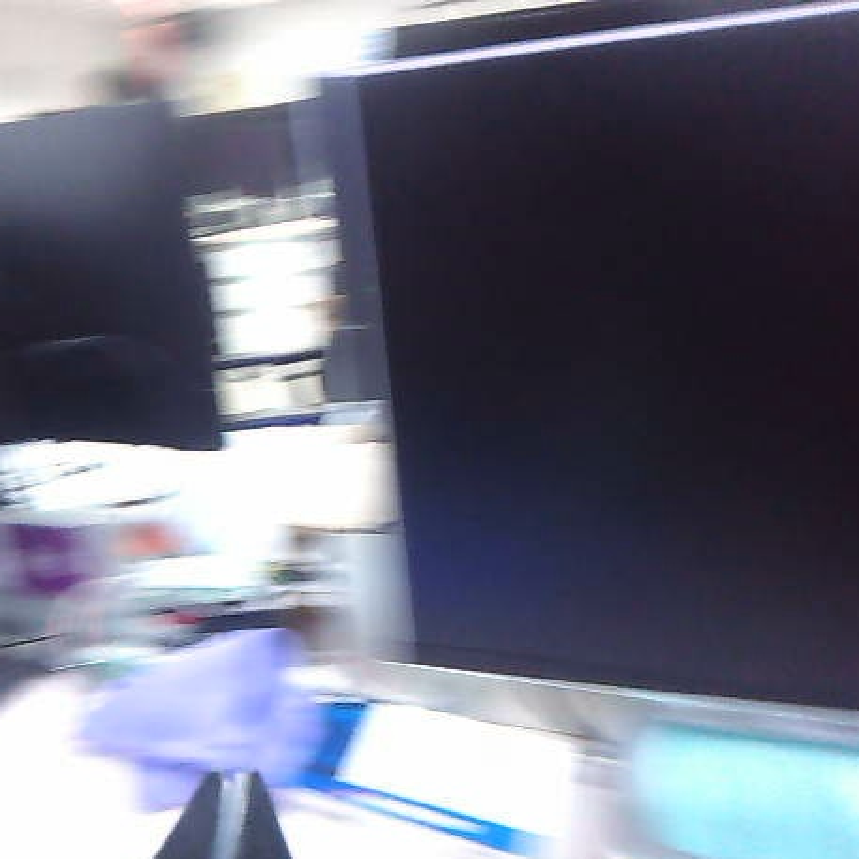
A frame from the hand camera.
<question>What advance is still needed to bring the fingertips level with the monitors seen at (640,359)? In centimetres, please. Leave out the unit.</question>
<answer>30</answer>
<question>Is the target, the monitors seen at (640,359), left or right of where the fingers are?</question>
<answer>right</answer>
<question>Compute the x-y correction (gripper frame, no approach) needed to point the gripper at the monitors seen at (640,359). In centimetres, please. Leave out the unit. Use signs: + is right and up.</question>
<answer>(15, -9)</answer>
